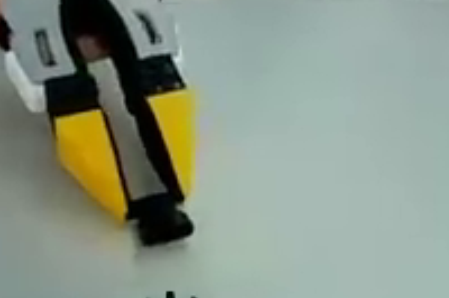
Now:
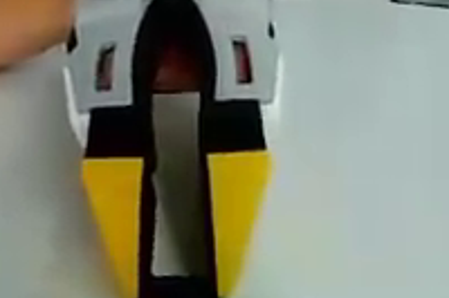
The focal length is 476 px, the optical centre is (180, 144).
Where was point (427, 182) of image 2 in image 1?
[306, 148]
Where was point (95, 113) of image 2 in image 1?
moved
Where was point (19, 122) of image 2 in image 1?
out of view
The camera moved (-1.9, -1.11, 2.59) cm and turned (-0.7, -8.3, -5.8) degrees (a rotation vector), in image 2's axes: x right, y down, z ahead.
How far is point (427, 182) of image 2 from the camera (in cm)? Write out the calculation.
In image 1: (306, 148)
Lens distortion: too large to triangulate
Depth by eye ~ 21.1 cm
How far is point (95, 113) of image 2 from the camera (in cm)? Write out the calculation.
In image 1: it moved, so can't triangulate
Depth by eye ~ 17.2 cm
